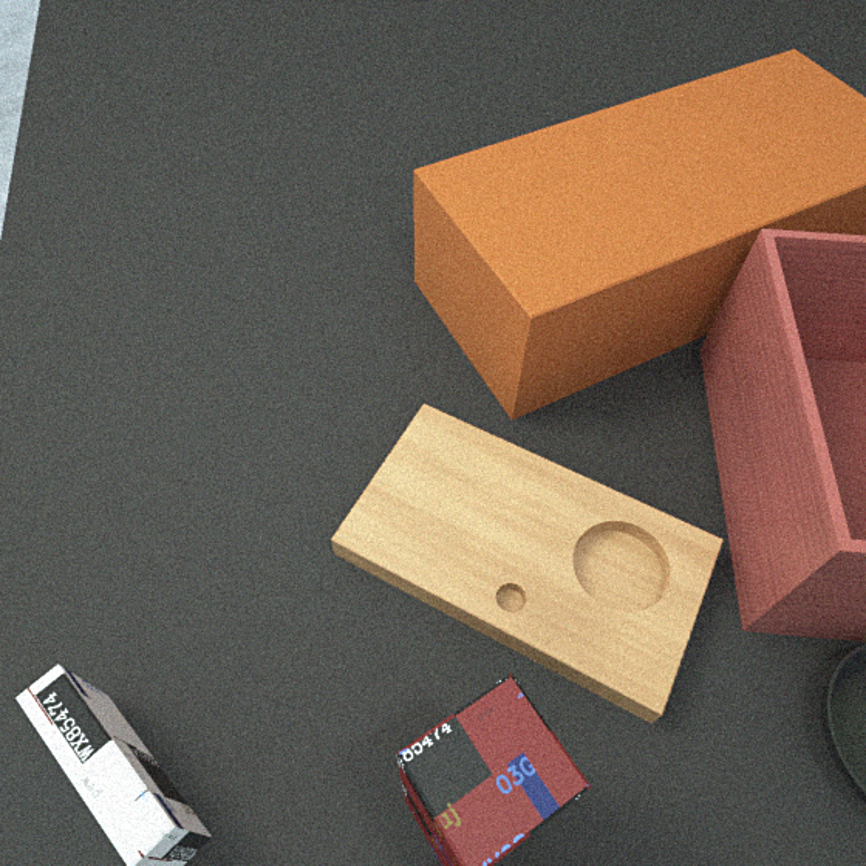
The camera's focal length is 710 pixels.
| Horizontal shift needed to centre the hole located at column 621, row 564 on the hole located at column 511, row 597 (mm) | 45 |
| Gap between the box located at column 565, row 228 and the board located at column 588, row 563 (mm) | 19 |
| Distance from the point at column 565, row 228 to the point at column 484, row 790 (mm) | 217 |
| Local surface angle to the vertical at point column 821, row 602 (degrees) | 0 |
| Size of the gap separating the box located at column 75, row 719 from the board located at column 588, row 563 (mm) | 93 |
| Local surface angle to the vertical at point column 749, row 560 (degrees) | 0 |
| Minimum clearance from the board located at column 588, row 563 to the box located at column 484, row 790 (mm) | 35 |
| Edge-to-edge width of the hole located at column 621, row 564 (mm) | 37 |
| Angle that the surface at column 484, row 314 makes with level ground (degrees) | 90 |
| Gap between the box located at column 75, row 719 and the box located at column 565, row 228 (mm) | 193 |
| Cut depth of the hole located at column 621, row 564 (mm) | 9 |
